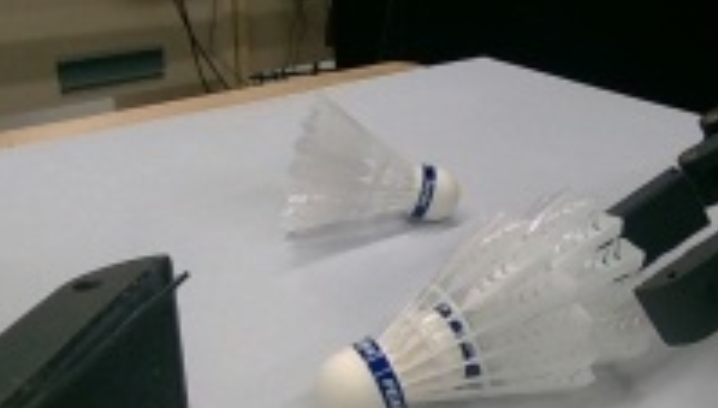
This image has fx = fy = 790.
point 463,149 distance from lens (cm): 47
depth to point 579,283 (cm): 23
pixel of the shuttlecock: 492,326
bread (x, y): Can't see any bread
